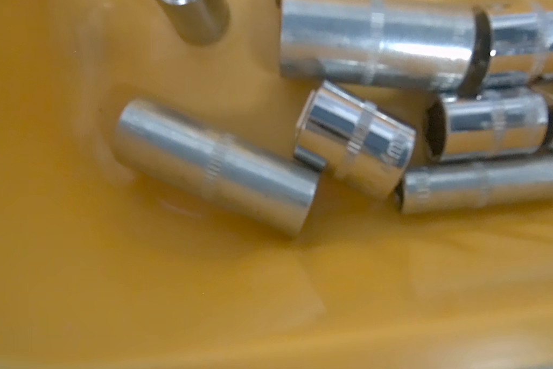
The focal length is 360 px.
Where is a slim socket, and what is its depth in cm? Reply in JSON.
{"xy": [165, 144], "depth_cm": 8.1}
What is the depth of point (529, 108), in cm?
8.7
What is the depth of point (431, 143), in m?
0.092
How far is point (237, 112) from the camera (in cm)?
9.6
